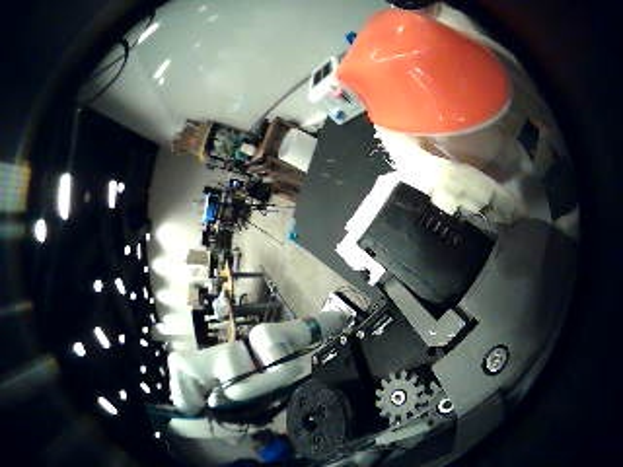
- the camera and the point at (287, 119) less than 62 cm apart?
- no
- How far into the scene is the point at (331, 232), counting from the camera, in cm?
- Close to 52.1 cm.
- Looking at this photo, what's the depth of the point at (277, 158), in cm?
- It's roughly 124.0 cm from the lens.
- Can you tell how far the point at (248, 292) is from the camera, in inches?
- Looks like 131.8 in.
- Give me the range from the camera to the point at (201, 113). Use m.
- Depth: 1.195 m.
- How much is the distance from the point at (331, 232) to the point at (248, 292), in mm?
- Roughly 3600 mm in a straight line.
